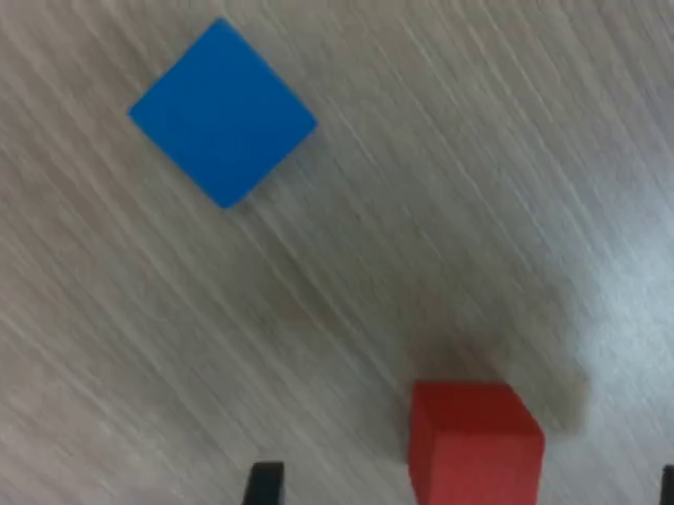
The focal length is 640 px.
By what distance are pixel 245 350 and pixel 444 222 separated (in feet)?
0.192

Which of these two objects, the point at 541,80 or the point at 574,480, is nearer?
the point at 541,80

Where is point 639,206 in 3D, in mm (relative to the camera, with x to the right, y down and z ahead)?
(73, -11, 156)

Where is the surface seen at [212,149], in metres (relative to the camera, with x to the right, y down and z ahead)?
(-0.023, -0.020, 0.122)

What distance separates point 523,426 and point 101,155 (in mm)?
113

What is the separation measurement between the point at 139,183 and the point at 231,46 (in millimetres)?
46

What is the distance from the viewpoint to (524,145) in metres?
0.150

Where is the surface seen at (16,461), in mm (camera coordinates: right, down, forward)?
(-81, 53, 166)

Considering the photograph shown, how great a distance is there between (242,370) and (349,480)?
0.042 metres

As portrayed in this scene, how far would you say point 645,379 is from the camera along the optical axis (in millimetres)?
168

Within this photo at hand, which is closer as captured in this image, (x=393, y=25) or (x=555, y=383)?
(x=393, y=25)

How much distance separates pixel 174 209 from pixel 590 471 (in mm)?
129

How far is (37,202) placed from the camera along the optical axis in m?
0.149

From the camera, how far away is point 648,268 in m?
0.160

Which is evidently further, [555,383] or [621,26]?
[555,383]

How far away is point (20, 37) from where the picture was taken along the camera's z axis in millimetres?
139

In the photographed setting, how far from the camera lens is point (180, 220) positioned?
0.151m

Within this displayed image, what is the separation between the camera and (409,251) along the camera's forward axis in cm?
15.6

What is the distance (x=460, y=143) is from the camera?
0.149 metres

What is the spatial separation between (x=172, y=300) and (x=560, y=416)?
4.10 inches

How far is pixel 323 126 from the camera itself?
0.147 m
